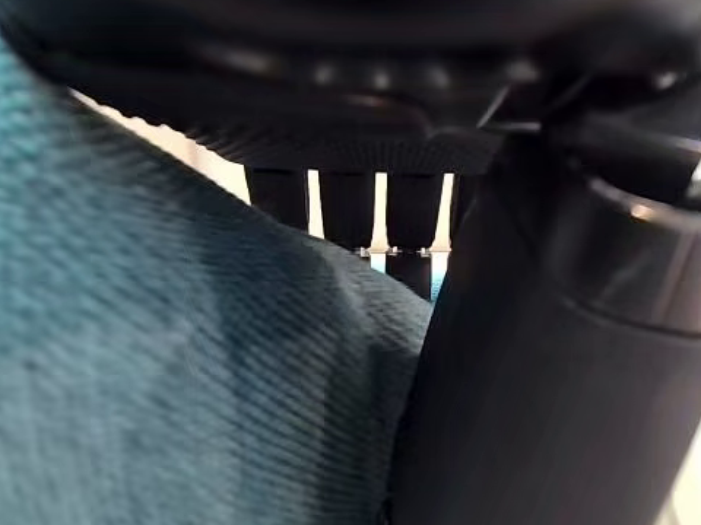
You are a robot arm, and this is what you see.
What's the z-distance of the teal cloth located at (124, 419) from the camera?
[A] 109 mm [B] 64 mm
[B]
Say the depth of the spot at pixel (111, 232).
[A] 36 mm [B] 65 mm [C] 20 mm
[B]
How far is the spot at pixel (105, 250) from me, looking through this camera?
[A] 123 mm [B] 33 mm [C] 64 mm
[C]
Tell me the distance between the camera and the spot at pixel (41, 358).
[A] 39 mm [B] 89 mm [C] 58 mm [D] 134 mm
[C]
